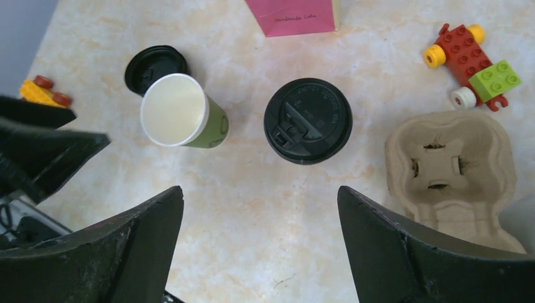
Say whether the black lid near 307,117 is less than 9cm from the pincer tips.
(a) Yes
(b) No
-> b
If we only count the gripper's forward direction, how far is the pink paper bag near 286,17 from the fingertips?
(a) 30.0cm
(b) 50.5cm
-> a
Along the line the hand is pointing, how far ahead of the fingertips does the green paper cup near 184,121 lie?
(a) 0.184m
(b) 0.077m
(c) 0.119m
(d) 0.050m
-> a
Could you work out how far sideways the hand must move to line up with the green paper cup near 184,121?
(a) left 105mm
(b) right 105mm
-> a
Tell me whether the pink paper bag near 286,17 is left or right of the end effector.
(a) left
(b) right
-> b
